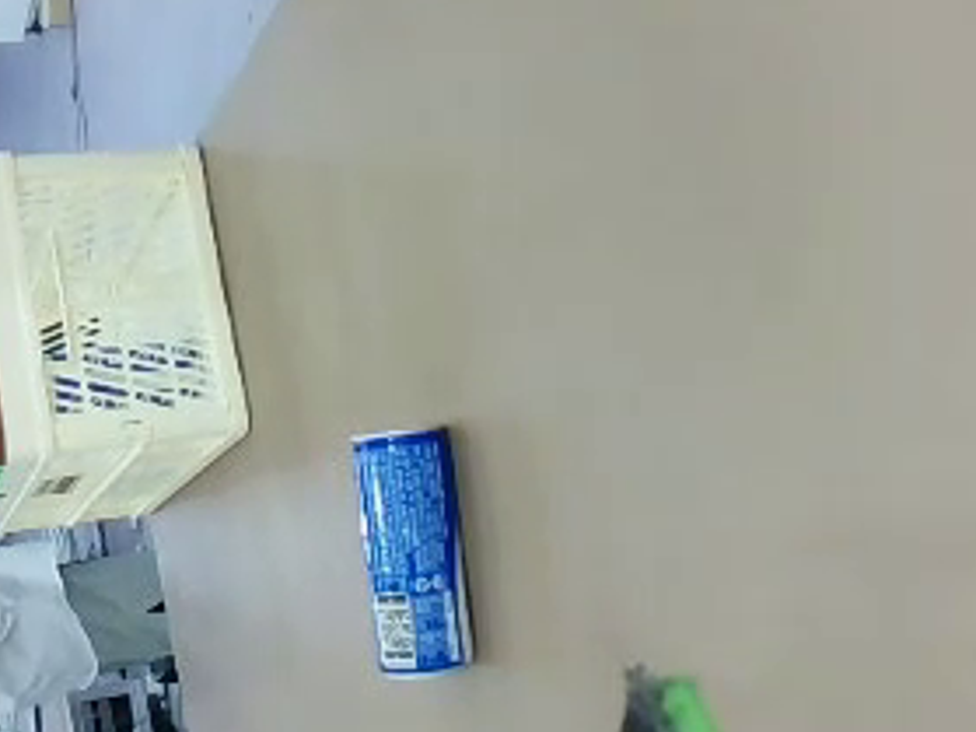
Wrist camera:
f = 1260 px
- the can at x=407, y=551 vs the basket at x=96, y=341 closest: can
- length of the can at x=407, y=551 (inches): 5.2
